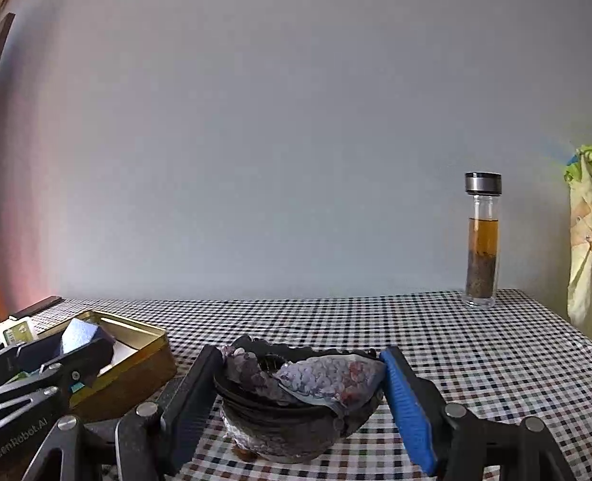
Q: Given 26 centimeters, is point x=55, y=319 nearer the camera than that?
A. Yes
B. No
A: B. No
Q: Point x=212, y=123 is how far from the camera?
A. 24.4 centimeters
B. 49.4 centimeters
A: B. 49.4 centimeters
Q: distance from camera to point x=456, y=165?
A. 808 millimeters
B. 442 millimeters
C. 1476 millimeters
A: B. 442 millimeters
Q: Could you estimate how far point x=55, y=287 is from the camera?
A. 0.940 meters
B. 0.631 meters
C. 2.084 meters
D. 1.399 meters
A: B. 0.631 meters
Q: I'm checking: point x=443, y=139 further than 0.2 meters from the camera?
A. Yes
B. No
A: A. Yes
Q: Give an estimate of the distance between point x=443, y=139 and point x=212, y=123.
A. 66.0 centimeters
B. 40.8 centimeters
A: B. 40.8 centimeters
